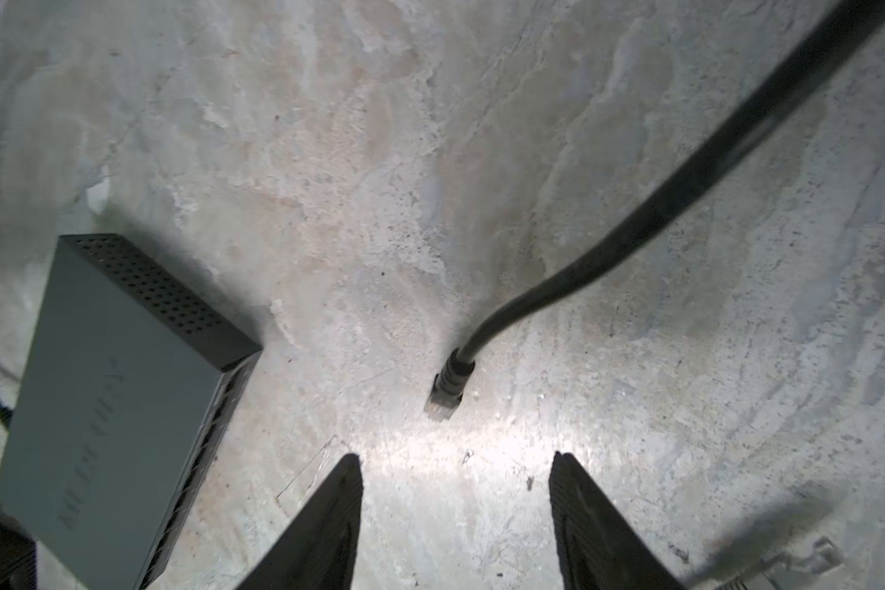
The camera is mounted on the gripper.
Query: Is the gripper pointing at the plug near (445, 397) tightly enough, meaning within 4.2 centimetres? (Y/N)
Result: Y
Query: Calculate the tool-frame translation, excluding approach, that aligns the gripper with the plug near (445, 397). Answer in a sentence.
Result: To line the gripper up with the plug near (445, 397) in its own frame, it should move 0.3 centimetres left and 2.4 centimetres down.
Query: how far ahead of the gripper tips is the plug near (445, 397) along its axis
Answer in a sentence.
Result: Along the gripper's pointing direction, the plug near (445, 397) lies ahead of the fingertips by 4.9 centimetres.
